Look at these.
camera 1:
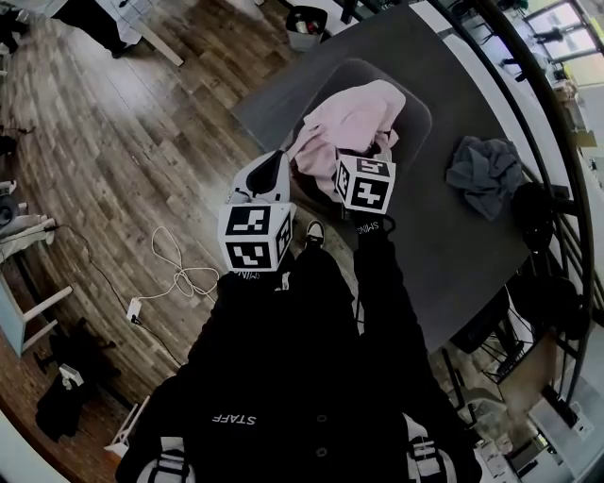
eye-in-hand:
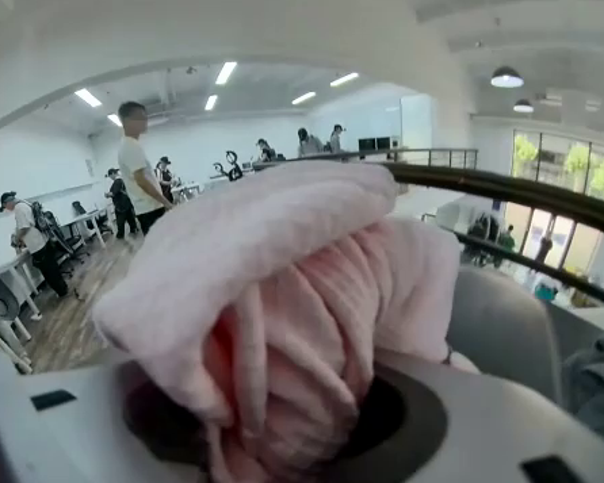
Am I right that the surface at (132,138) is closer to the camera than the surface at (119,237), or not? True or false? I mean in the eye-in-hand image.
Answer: True
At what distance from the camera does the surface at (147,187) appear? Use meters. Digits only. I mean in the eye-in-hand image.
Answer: 1.27
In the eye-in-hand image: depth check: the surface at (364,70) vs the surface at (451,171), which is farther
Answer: surface at (364,70)
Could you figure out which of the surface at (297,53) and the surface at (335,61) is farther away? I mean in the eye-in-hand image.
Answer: surface at (335,61)
